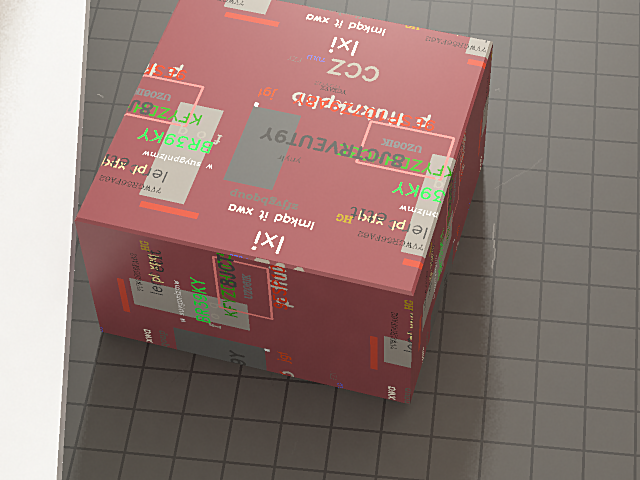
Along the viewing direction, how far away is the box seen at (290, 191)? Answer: Somewhere near 459 millimetres.
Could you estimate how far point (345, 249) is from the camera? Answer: Estimated at 447 millimetres.
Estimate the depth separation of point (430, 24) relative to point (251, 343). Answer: That's about 92 millimetres.
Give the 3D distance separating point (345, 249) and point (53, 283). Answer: About 103 millimetres.
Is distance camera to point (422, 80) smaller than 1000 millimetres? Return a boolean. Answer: True
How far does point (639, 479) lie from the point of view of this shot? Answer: The camera is 466 millimetres from point (639, 479).
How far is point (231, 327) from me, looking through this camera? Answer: Close to 477 millimetres.
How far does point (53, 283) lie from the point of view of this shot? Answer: 502 millimetres, roughly.
